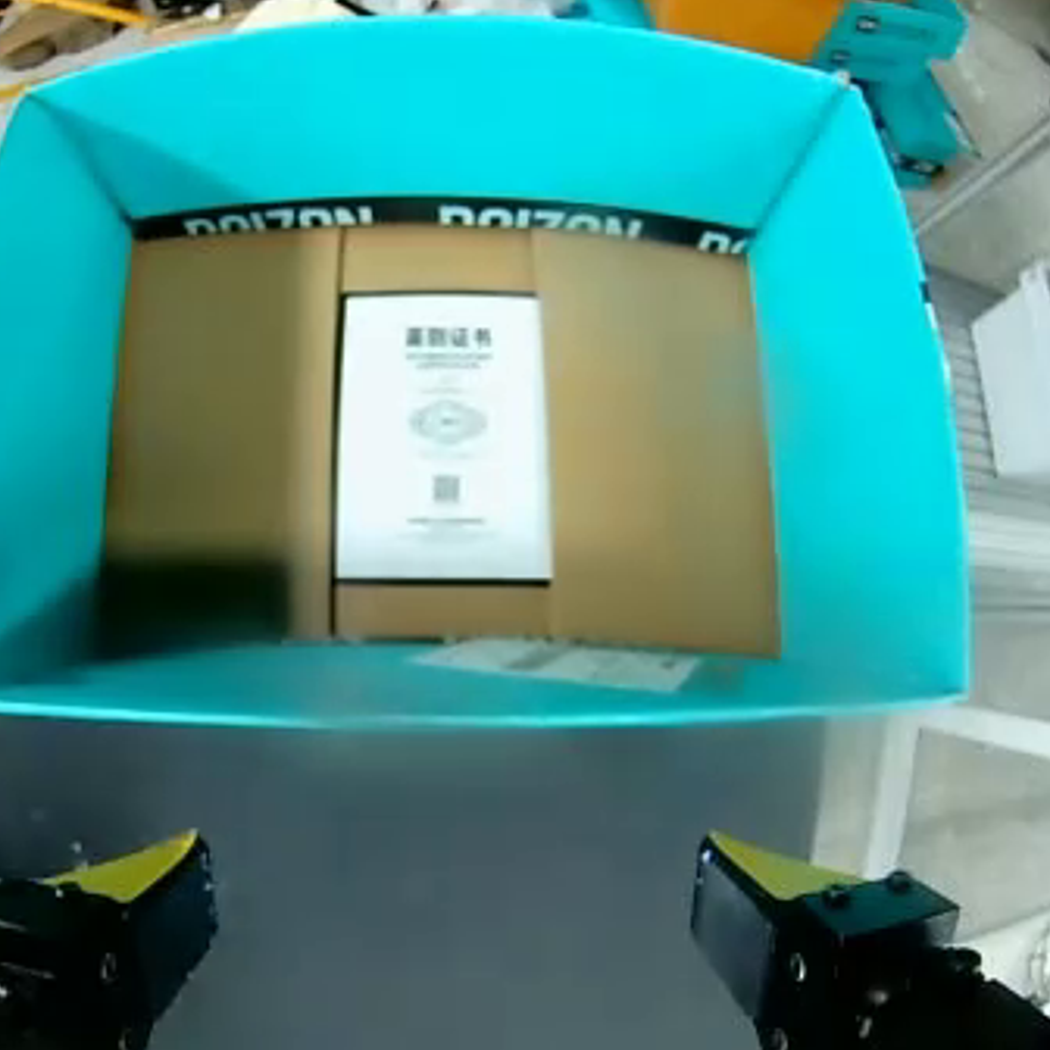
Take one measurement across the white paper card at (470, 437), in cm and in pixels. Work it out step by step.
True size ≈ 11.1 cm
Endpoints: (339, 437), (545, 437)
Apparent size = 545 − 339 = 206 px
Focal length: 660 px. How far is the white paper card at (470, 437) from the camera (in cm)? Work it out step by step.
Distance from the camera = focal length × true size ÷ apparent size = 660 × 11.1 ÷ 206 = 35.6 cm
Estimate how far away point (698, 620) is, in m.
0.34
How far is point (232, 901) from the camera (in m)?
0.35
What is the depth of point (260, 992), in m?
0.35
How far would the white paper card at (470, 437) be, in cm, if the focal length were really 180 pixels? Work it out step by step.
Distance from the camera = focal length × true size ÷ apparent size = 180 × 11.1 ÷ 206 = 9.7 cm
